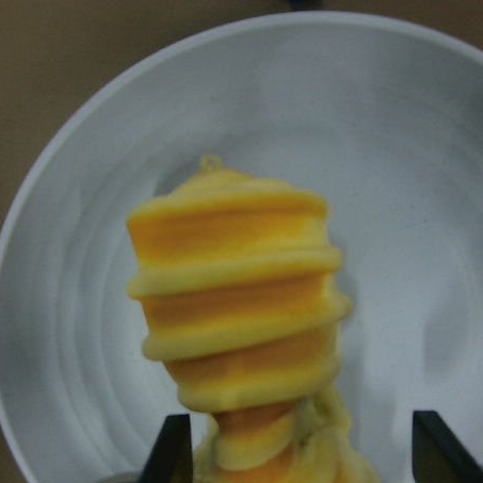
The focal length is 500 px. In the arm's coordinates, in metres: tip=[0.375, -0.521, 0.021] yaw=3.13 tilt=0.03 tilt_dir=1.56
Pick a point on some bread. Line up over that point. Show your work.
Bread: pixel (235, 287)
Spot straight below the gripper: (299, 434)
Gap right in the picture ≈ -0.018 m
Gap up in the picture ≈ 0.054 m
Picture right, in the arm's axes = (cos(yaw), sin(yaw)) = (cos(3.13), sin(3.13)) = (-1.000, 0.012)
Picture up, in the arm's axes = (-sin(yaw), cos(yaw)) = (-0.012, -1.000)
Move = gap right * picture right + gap up * picture up = -0.018 * (-1.000, 0.012) + 0.054 * (-0.012, -1.000) = (0.017, -0.054) m
New position = tip + move = (0.375, -0.521) + (0.017, -0.054) = (0.392, -0.575) m
Distance to move = sqrt(0.017^2 + (-0.054)^2) = 0.057 m
Lined up before the move (within 0.02 m)? 0.057 >= 0.02, so no
